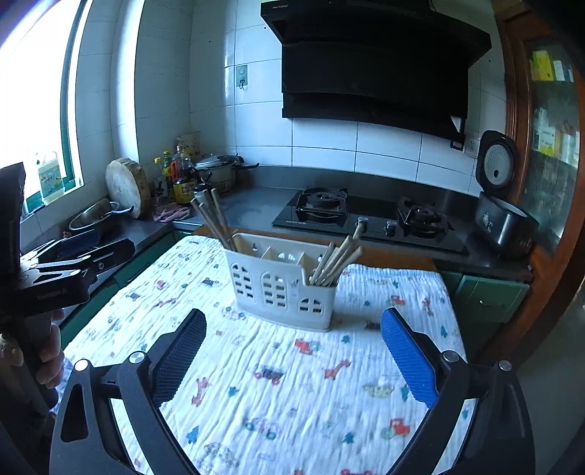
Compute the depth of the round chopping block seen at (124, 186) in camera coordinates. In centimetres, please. roughly 77.0cm
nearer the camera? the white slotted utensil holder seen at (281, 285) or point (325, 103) the white slotted utensil holder seen at (281, 285)
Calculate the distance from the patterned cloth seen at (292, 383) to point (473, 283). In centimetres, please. roughly 69.3cm
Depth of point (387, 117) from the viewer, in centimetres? roughly 82.6cm
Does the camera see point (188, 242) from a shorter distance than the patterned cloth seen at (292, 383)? no
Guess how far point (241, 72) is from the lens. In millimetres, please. roughly 915mm
